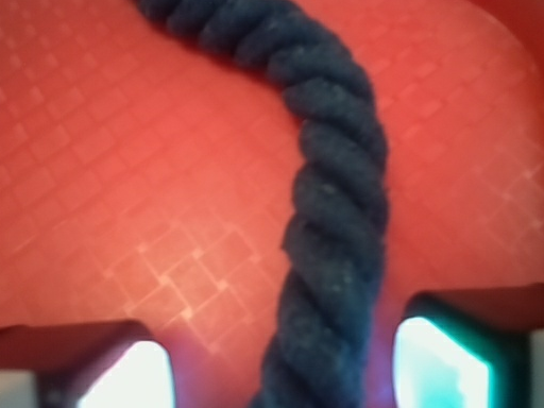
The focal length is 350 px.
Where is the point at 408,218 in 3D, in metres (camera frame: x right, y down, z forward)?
(0.030, 0.003, 0.075)

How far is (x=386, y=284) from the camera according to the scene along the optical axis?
71 millimetres

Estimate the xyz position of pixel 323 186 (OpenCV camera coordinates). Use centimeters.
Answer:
(1.0, -0.3, 6.7)

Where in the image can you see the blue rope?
(330, 208)

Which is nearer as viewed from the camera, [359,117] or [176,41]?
[359,117]

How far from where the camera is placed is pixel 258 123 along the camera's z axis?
0.272ft

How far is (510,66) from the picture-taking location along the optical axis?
8.7 centimetres

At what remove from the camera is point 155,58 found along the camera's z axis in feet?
0.294

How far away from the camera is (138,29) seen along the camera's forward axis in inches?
3.64

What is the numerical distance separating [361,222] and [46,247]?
67mm

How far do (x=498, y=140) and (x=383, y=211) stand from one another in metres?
0.039

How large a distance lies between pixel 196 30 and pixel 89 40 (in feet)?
0.104

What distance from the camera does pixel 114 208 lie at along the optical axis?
0.255 ft

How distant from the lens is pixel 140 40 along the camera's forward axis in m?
0.091

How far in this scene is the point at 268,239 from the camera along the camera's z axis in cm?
7.5

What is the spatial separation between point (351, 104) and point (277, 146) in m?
0.020
